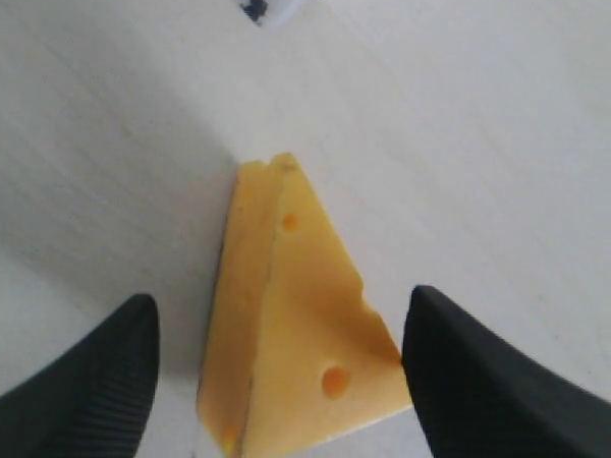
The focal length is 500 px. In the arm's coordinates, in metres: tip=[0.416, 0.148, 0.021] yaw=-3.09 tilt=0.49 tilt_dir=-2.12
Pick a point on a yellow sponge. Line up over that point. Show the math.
Yellow sponge: at (295, 306)
Where the gripper would land: (280, 326)
Offset right in the picture ≈ 0.000 m
Offset up in the picture ≈ 0.006 m
Picture right, in the arm's axes = (cos(yaw), sin(yaw)) = (cos(-3.09), sin(-3.09)) = (-0.999, -0.052)
Picture up, in the arm's axes = (-sin(yaw), cos(yaw)) = (0.052, -0.999)
Move = offset right × picture right + offset up × picture up = 0.000 × (-0.999, -0.052) + 0.006 × (0.052, -0.999) = (0.000, -0.006) m
Target = tip + move = (0.416, 0.148) + (0.000, -0.006) = (0.416, 0.142) m
Distance to move = √(0.000² + (-0.006)²) = 0.006 m
Lined up before moving (within 0.02 m)? 0.006 < 0.02, so yes
